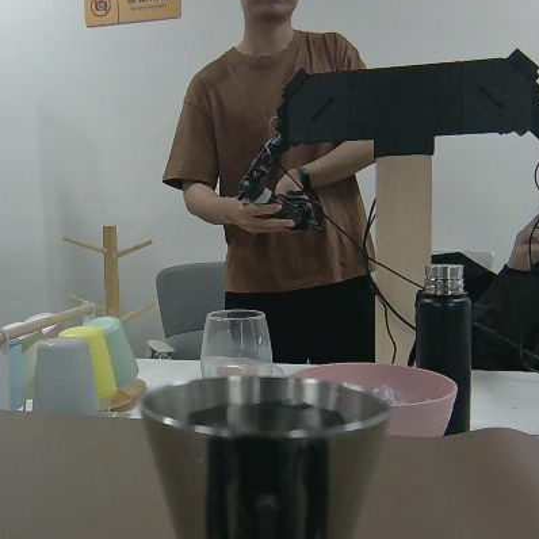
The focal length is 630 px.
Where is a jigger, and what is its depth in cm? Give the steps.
Position in the image: (264, 459)
Opposite edges: (165, 495), (363, 495)
Size in pixels = 363 − 165 = 198 px
True size ≈ 6.5 cm
Distance = focal length × true size ÷ size in pixels = 630 × 6.5 ÷ 198 = 20.7 cm
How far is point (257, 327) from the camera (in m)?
0.654
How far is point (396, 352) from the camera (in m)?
1.059
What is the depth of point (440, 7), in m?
2.361
